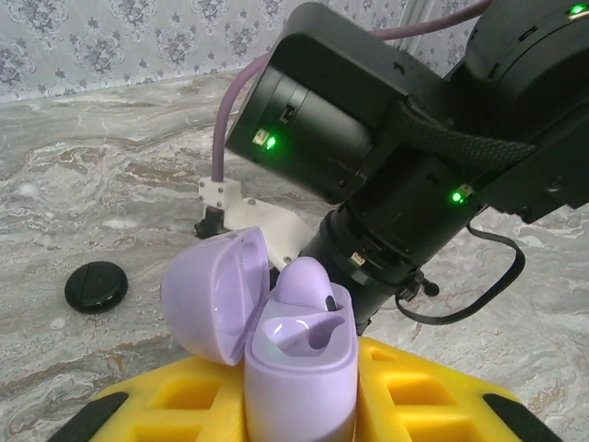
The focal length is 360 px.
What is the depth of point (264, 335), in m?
0.07
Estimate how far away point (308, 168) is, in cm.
15.3
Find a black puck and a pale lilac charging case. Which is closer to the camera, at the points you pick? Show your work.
Black puck: at (96, 285), depth ≈ 30.8 cm
Pale lilac charging case: at (299, 378), depth ≈ 5.7 cm
Depths: 5.7 < 30.8
Closer to the camera: pale lilac charging case
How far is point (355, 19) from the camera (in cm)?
74.9
